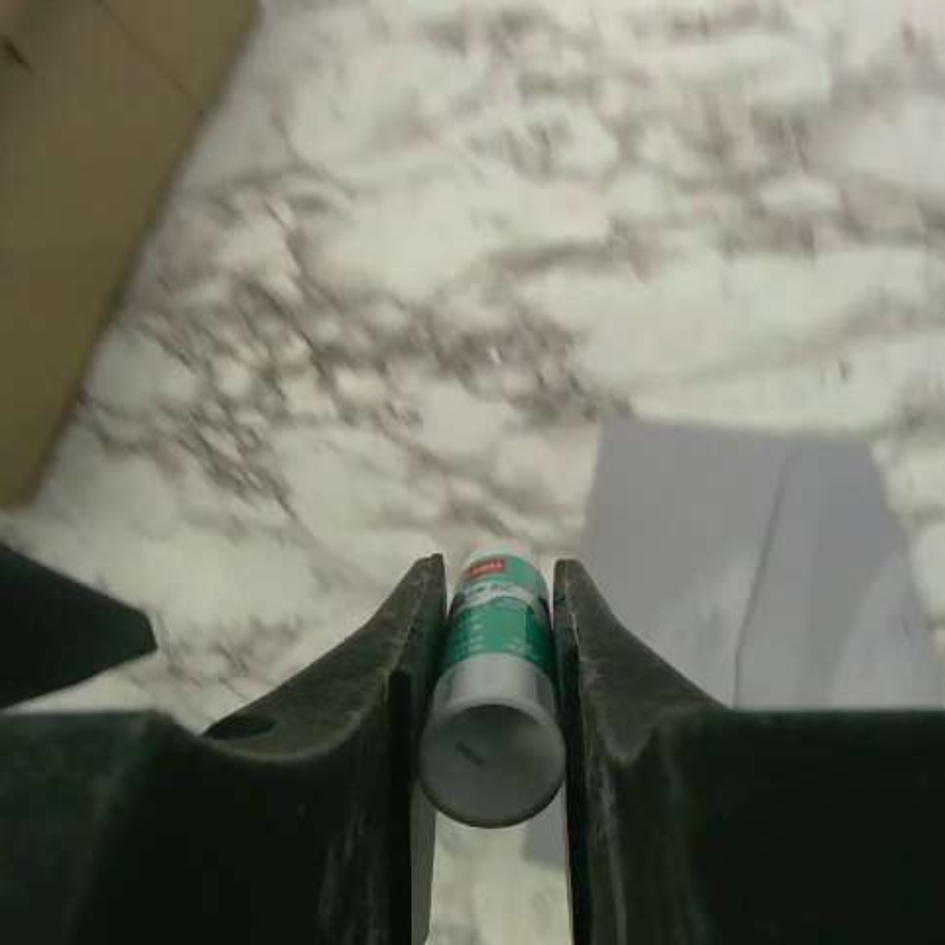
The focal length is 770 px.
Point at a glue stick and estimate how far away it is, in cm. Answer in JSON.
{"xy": [487, 709], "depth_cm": 10.1}
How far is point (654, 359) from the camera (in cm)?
41.0
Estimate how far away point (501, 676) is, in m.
0.103
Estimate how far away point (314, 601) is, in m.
0.426
